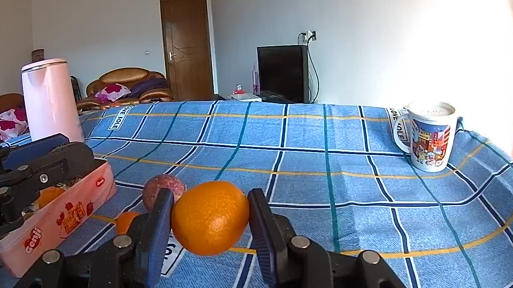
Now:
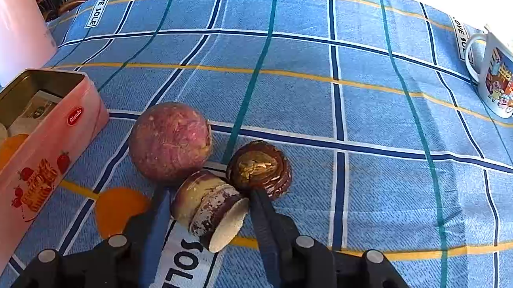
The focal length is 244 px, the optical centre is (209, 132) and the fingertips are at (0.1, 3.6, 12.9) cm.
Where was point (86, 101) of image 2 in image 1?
[107, 175]
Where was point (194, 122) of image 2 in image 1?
[178, 183]
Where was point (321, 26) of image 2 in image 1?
[275, 138]
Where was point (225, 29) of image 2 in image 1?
[208, 143]
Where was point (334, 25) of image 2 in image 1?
[285, 136]
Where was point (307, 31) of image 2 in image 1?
[264, 143]
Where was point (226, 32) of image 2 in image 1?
[208, 145]
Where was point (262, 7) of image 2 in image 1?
[235, 127]
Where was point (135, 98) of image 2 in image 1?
[145, 179]
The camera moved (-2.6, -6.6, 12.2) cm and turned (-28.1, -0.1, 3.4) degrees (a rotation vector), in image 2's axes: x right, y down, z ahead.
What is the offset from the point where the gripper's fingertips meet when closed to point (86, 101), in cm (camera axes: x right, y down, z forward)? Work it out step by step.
Match in image 1: (107, 175)
Lens distortion: too large to triangulate
Estimated depth ≈ 17.9 cm
Right of the camera ≈ -9.9 cm
Down from the camera ≈ -2.5 cm
From the fingertips = (right, down, depth) - fingertips = (-9.9, -2.5, 17.9) - (0.1, 3.6, 12.9) = (-10.0, -6.1, 5.0) cm
Between the fingers? no
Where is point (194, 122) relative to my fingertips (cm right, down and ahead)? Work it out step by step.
Match in image 1: (178, 183)
Lens distortion: small
With the camera's turn undone = (178, 183) rotated by (28.1, 0.1, -3.4) degrees = (177, 63)
Parallax in y = 63 - 122 = -59 px
Pixels from centre = 63 - 132 = -69 px
Depth = (focal length * move down - pixels from centre * move ahead) / parallax = (244 * (-6.6) - (-69) * 12.2) / (-59) = (-1610.4 - (-841.8)) / (-59) = -768.6 / (-59) = 13.0 cm
Right of the camera = (x - centre x) * depth / focal length = (194 - 209) * 13.0 / 244 = -0.8 cm
Down from the camera = (y - centre y) * depth / focal length = (122 - 132) * 13.0 / 244 = -0.5 cm
From the fingertips = (right, down, depth) - fingertips = (-0.8, -0.5, 13.0) - (0.1, 3.6, 12.9) = (-0.9, -4.1, 0.1) cm
Between the fingers? no
